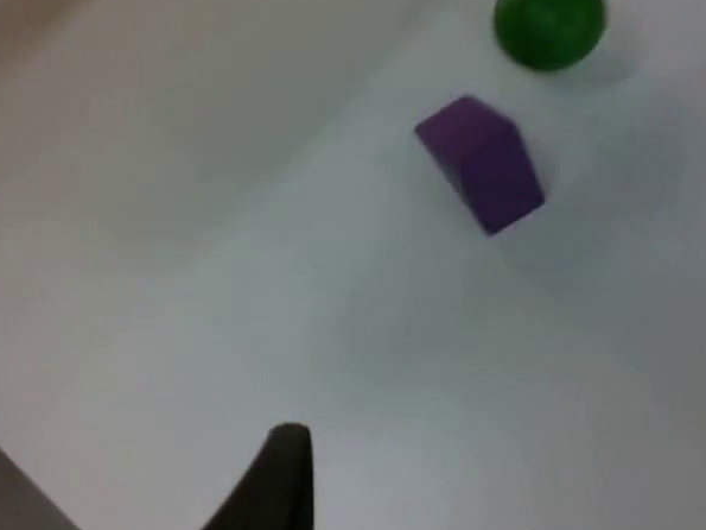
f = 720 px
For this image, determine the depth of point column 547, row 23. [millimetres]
284 mm.
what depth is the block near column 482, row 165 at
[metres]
0.289 m.
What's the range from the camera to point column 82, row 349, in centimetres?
30.6 cm.
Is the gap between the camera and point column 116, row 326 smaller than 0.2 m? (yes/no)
No.
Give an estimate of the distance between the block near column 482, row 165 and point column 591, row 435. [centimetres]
11.7 cm.
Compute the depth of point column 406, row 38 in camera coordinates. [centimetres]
32.3 cm.
